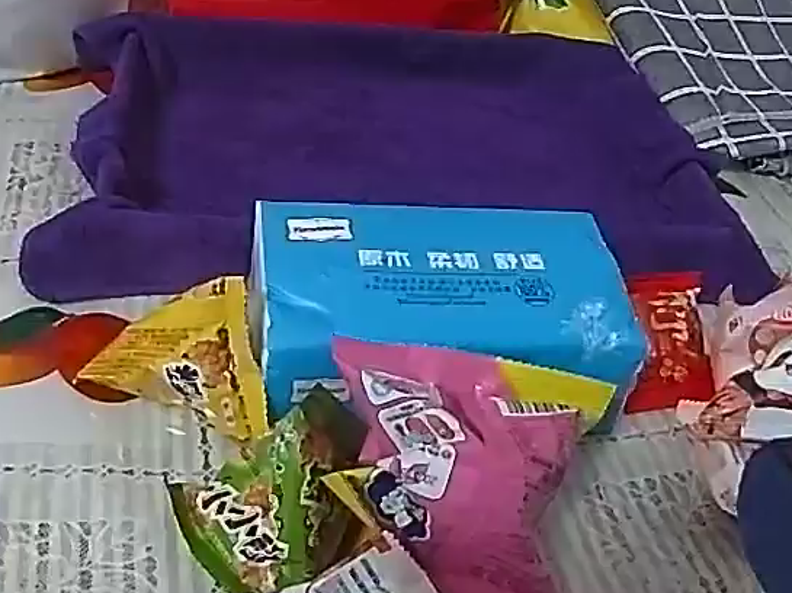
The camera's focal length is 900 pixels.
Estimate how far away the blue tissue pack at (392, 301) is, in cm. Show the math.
True size ≈ 15.4 cm
Edges: (250, 304), (628, 298)
Size in the image = √((628 − 250)² + (304 − 298)²) = 378 px
Depth = focal length × true size / size in the image = 900 × 15.4 / 378 = 36.7 cm
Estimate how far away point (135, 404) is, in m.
0.35
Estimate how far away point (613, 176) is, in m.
0.54
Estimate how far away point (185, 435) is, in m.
0.34
